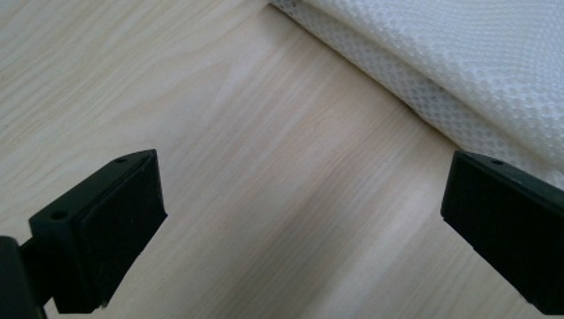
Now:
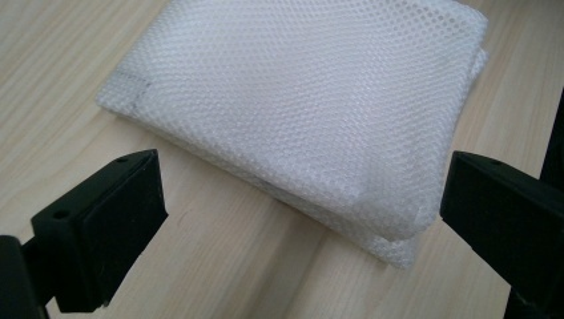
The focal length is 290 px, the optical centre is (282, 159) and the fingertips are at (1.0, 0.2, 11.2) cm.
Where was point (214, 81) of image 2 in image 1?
out of view
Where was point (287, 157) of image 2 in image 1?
[463, 56]
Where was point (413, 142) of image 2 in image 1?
out of view
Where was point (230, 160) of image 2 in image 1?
[396, 50]
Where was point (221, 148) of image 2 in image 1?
[389, 35]
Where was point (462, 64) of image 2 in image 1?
out of view
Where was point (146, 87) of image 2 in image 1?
out of view
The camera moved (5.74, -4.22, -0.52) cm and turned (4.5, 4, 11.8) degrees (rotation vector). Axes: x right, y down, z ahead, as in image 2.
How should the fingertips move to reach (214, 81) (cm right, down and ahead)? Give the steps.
In image 1: out of view, so can't triangulate
Estimated depth ≈ 14.7 cm
Right of the camera = (x - centre x) · depth / focal length = (214 - 282) · 14.7 / 290 = -3.4 cm
Down from the camera = (y - centre y) · depth / focal length = (81 - 159) · 14.7 / 290 = -4.0 cm
From the fingertips = (right, down, depth) - fingertips = (-3.4, -4.0, 14.7) - (1.0, 0.2, 11.2) = (-4.4, -4.2, 3.5) cm
Is that point where the fingertips would close? no
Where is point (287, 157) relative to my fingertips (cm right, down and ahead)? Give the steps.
In image 1: (463, 56)
Lens distortion: small
Without the rotation = (463, 56) rotated by (-4.5, -4, -11.8) degrees = (411, 54)
Shift in x = 411 - 287 = 124 px
Pixels from centre = 411 - 282 = 129 px
Depth = (focal length · move right - pixels from centre · move ahead) / shift = (290 · 5.74 - 129 · (-0.52)) / 124 = (1664.6 - (-67.08)) / 124 = 1731.68 / 124 = 14.0 cm
Right of the camera = (x - centre x) · depth / focal length = (287 - 282) · 14.0 / 290 = 0.2 cm
Down from the camera = (y - centre y) · depth / focal length = (157 - 159) · 14.0 / 290 = -0.1 cm
From the fingertips = (right, down, depth) - fingertips = (0.2, -0.1, 14.0) - (1.0, 0.2, 11.2) = (-0.8, -0.3, 2.8) cm
Is that point where the fingertips would close? no
